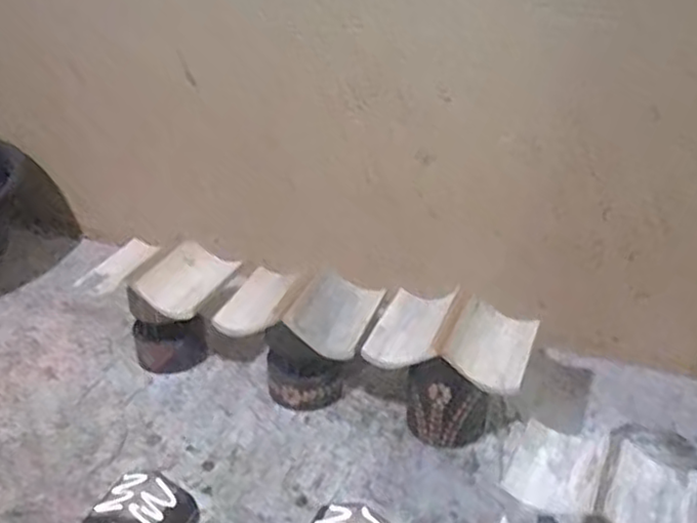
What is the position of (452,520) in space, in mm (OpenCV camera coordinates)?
(93, 230, 655)

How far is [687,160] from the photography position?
0.758 metres

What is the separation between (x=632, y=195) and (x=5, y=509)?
688 mm

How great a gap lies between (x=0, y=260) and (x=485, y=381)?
739 millimetres

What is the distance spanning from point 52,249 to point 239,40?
16.53 inches

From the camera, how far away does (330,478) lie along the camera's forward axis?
683 mm

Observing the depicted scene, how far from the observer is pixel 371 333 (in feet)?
2.337

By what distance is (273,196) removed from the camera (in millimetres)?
988

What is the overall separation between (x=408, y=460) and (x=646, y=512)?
0.249 meters

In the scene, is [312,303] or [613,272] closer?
[312,303]

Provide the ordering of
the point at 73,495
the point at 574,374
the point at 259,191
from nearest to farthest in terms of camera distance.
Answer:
1. the point at 73,495
2. the point at 574,374
3. the point at 259,191

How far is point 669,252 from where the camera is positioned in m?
0.787

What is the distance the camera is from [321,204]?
3.130ft

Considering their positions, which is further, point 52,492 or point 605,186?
point 605,186

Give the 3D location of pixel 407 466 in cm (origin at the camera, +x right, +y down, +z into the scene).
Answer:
(5.7, 19.6, 70.6)

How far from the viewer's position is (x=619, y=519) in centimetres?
50.3

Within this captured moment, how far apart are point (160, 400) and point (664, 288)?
1.795 feet

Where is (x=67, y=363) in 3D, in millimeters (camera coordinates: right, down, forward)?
(-280, 102, 733)

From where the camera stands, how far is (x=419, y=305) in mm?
753

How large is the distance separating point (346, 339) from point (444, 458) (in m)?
0.149

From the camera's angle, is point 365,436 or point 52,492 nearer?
point 52,492

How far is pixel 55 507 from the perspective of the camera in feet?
2.071

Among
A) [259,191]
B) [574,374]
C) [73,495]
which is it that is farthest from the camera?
[259,191]
